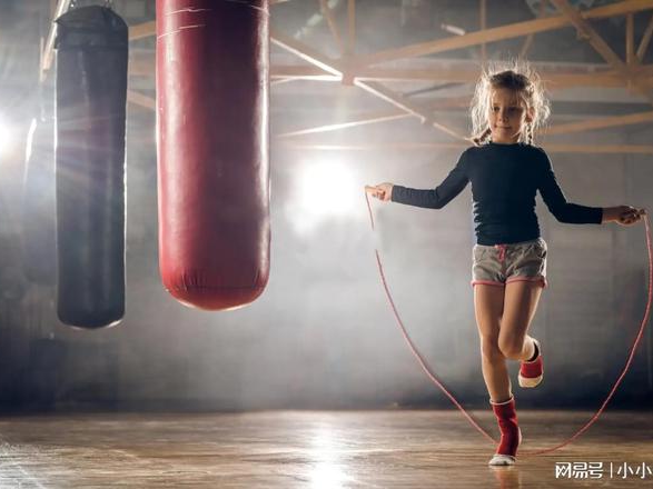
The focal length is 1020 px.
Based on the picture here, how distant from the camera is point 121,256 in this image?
5.03m

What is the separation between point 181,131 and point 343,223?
6146mm

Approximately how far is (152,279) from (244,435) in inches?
174

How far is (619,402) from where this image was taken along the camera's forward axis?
9434 mm

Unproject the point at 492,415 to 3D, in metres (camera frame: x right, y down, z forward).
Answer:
(1.32, 1.36, 8.10)

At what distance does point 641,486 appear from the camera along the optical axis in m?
3.08

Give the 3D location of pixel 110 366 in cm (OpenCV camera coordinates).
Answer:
(-204, 115, 964)

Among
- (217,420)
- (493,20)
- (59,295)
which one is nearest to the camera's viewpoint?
(59,295)

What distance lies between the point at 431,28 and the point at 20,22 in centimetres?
374

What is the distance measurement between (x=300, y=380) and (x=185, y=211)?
6.23 metres

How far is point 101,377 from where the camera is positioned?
9617 millimetres

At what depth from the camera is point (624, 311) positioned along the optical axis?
396 inches

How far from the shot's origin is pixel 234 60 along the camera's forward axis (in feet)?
12.6

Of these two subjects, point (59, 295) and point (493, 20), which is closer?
point (59, 295)

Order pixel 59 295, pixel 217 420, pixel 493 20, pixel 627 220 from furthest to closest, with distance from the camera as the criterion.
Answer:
1. pixel 493 20
2. pixel 217 420
3. pixel 59 295
4. pixel 627 220

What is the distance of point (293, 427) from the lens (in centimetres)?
635

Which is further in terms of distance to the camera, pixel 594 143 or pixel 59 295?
pixel 594 143

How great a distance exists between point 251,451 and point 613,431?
2379 millimetres

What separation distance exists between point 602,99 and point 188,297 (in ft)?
23.3

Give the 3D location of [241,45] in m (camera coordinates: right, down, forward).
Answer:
(-0.32, -0.76, 3.86)

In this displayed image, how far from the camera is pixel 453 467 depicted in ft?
11.9

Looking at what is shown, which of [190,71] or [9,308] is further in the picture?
[9,308]

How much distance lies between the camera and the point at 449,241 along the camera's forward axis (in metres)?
10.1
